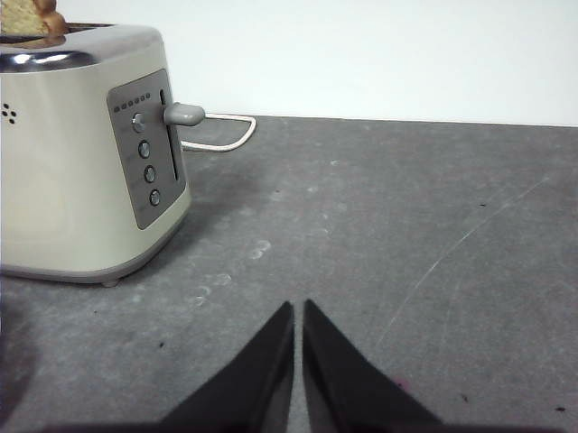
range to point (8,363): 27 centimeters
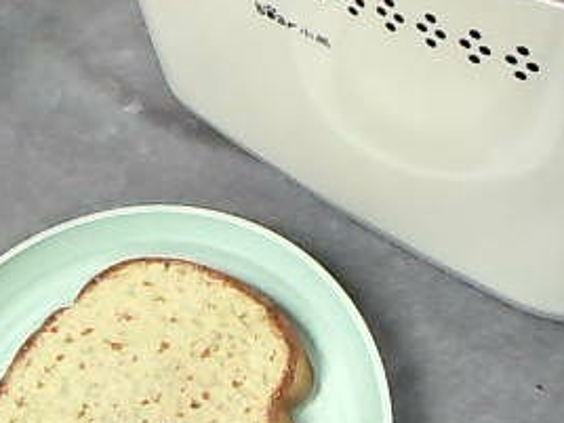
range to point (243,287): 37 centimeters
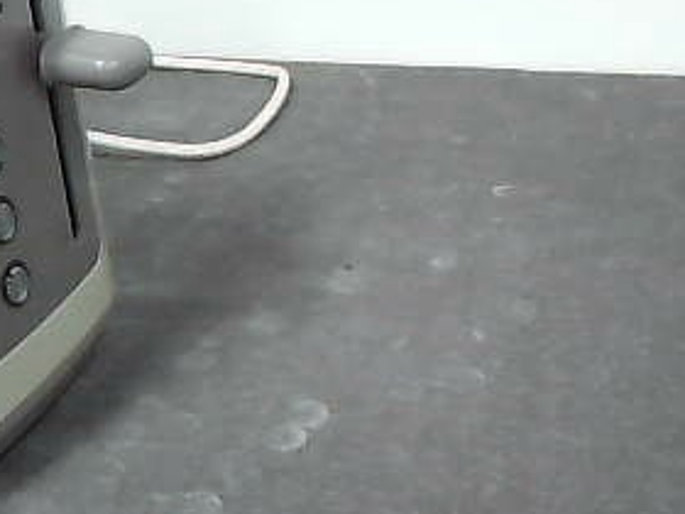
range to point (439,162): 58 centimeters
